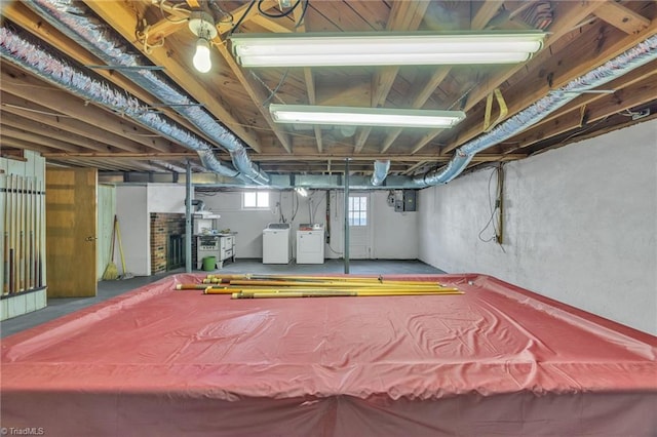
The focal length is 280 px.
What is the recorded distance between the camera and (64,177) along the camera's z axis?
13.7 feet

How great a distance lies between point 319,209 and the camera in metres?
7.88

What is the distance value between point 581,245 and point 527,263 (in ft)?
2.73

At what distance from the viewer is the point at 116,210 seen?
555 centimetres

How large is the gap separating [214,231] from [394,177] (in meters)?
4.46

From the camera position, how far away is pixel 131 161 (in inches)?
177

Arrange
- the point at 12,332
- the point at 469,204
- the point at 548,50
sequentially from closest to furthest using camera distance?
the point at 548,50 < the point at 12,332 < the point at 469,204

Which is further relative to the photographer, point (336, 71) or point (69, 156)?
point (69, 156)

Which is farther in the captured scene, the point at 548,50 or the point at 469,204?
the point at 469,204

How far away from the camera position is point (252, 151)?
3.71 meters

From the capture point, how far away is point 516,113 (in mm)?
2213

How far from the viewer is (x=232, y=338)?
52.3 inches

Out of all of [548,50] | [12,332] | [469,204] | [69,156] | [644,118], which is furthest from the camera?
[469,204]

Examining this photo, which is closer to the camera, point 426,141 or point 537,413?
point 537,413

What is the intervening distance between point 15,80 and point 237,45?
1924mm

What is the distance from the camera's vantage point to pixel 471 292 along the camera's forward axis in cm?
213

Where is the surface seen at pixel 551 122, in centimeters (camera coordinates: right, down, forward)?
(229, -99, 288)

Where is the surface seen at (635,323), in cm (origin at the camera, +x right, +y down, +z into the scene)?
(248, 85, 226)

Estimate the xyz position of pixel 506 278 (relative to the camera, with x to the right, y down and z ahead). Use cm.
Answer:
(252, 85, 396)

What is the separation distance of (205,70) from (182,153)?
105 inches

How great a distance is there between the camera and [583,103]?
2.08 m

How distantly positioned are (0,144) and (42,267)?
159cm

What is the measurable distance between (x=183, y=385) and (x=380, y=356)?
2.41 ft
